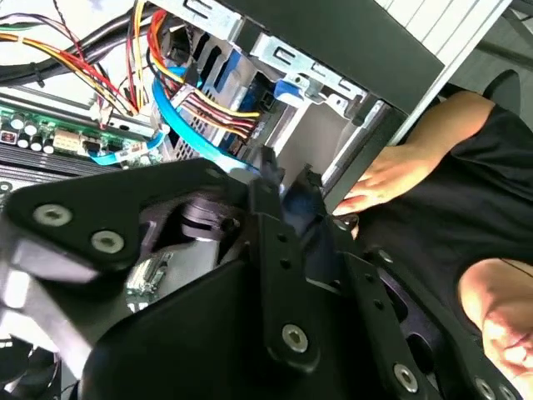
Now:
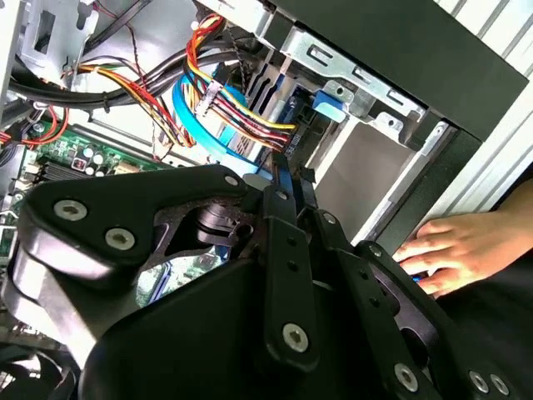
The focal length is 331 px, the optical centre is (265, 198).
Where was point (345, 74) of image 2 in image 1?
[304, 70]
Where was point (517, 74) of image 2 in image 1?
[437, 61]
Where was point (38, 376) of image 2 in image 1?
[10, 344]
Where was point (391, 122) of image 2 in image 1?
[338, 102]
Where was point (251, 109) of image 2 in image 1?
[202, 78]
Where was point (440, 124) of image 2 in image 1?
[378, 103]
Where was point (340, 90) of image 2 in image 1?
[298, 79]
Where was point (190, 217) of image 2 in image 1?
moved
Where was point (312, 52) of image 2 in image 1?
[278, 54]
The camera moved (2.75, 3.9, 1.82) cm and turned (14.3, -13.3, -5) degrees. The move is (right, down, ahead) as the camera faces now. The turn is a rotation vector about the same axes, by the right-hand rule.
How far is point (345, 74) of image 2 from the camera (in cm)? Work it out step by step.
In image 1: (304, 70)
Lens distortion: small
Corrected for the turn = (304, 70) rotated by (-14.3, 13.3, 5) degrees = (388, 161)
Shift in y = 161 - 74 = 87 px
Pixels from centre = 161 - 198 = -37 px
Depth = (focal length * move down - pixels from centre * move ahead) / shift = (331 * 3.9 - (-37) * 1.82) / 87 = (1290.9 - (-67.34)) / 87 = 1358.24 / 87 = 15.6 cm
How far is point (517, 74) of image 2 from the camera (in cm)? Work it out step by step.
In image 1: (437, 61)
Lens distortion: small
Corrected for the turn = (437, 61) rotated by (-14.3, 13.3, 5) degrees = (542, 156)
Shift in y = 156 - 74 = 82 px
Pixels from centre = 156 - 198 = -42 px
Depth = (focal length * move down - pixels from centre * move ahead) / shift = (331 * 3.9 - (-42) * 1.82) / 82 = (1290.9 - (-76.44)) / 82 = 1367.34 / 82 = 16.7 cm
